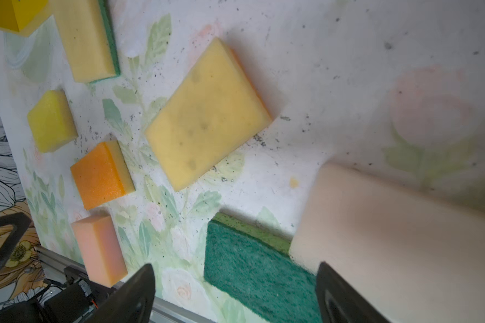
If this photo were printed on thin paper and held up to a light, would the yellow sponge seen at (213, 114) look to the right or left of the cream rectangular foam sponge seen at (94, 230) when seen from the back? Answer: Left
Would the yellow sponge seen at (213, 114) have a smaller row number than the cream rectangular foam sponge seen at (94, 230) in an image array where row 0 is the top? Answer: Yes
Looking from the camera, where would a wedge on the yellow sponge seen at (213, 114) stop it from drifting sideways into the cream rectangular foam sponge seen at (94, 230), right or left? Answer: Left
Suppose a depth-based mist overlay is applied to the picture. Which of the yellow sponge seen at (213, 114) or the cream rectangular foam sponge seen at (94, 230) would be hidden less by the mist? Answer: The yellow sponge
